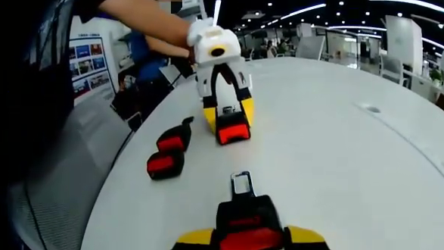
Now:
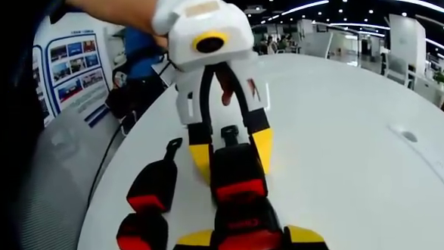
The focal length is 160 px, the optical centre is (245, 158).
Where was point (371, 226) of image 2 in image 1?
[324, 152]
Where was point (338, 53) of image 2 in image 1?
[337, 56]
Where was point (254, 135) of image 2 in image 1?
[242, 102]
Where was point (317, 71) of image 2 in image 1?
[306, 70]
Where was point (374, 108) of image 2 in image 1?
[346, 93]
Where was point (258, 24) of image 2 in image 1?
[258, 29]
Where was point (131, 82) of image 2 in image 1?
[140, 83]
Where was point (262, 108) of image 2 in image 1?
[247, 87]
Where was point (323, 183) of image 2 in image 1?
[289, 131]
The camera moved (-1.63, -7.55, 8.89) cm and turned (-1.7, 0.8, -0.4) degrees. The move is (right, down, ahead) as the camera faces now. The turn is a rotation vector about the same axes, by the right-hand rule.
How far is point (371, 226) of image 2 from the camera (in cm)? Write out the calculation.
Match in image 1: (324, 152)
Lens distortion: too large to triangulate
Depth by eye: about 10.4 cm
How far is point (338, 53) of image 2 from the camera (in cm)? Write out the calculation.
Match in image 1: (337, 56)
Lens distortion: too large to triangulate
Depth by eye: about 415.1 cm
